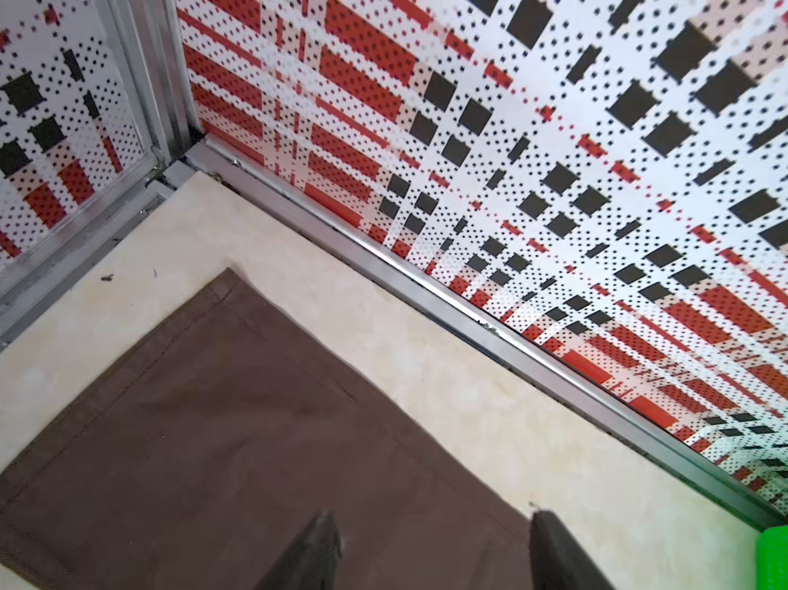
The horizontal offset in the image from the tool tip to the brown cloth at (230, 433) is sixteen centimetres to the left.
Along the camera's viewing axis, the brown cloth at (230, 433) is twenty-nine centimetres out.
